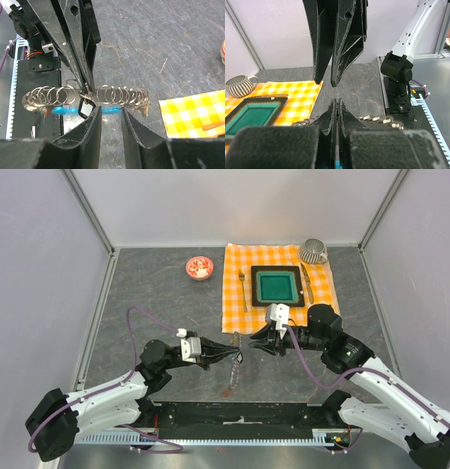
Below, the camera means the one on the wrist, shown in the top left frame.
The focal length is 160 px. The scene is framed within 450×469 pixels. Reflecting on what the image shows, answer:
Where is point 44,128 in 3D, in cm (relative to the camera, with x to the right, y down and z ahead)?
(-16.8, 10.8, 38.6)

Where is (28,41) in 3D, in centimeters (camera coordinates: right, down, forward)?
(-23.8, -12.3, 45.4)

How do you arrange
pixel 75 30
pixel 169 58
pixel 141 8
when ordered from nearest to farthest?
1. pixel 75 30
2. pixel 169 58
3. pixel 141 8

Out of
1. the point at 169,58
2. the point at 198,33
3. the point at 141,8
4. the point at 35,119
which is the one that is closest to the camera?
the point at 35,119

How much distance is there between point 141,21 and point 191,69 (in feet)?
0.819

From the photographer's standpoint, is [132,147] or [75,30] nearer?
[132,147]

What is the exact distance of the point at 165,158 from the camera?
0.038m

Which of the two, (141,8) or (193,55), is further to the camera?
(141,8)

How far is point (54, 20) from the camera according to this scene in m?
0.155

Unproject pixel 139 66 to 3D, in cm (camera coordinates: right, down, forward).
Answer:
(8.3, -5.6, 48.7)

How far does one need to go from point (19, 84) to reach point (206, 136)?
515 mm

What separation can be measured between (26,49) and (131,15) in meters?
0.383

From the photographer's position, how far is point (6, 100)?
41.8 centimetres

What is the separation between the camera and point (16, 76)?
1.492ft

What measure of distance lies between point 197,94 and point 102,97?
1.205 ft

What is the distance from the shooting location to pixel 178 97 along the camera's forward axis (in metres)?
0.440

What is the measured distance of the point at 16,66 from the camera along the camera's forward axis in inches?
18.45

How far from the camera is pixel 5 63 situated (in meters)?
0.475

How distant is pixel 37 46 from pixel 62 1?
1.180 ft

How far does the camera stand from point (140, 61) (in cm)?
49.6

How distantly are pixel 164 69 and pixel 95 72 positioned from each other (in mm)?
210

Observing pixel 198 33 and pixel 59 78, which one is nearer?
pixel 59 78

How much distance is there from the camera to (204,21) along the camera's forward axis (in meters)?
0.595
